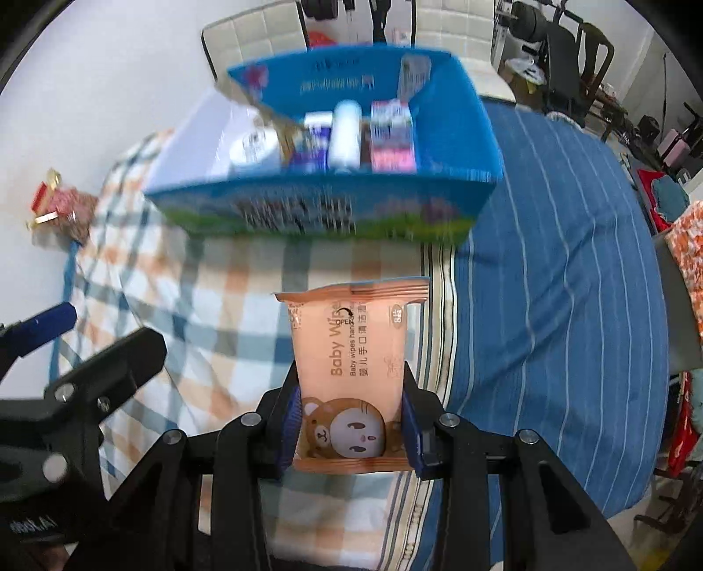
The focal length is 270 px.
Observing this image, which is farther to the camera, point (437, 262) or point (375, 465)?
point (437, 262)

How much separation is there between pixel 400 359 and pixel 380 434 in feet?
0.11

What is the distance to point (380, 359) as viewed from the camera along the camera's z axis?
11.0 centimetres

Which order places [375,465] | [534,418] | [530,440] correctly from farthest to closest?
[534,418]
[375,465]
[530,440]

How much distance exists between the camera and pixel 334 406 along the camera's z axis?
108mm

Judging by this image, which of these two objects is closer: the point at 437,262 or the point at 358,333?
the point at 358,333

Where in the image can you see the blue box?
(330,211)

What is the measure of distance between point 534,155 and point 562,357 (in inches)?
13.05

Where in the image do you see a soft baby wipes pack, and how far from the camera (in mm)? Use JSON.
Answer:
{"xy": [351, 351], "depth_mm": 111}

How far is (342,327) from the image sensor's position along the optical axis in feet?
0.37

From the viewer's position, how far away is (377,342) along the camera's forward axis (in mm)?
111

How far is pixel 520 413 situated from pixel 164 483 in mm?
328

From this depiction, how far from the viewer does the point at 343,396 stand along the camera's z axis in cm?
10.8

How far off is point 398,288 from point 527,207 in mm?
331

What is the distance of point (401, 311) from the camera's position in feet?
0.38

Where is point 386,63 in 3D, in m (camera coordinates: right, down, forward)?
(0.054, -0.347, 0.292)

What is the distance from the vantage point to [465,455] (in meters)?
0.06

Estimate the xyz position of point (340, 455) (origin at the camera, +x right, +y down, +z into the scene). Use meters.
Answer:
(-0.005, 0.073, 0.109)

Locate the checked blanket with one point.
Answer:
[211, 307]

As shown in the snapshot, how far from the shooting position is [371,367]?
109 millimetres
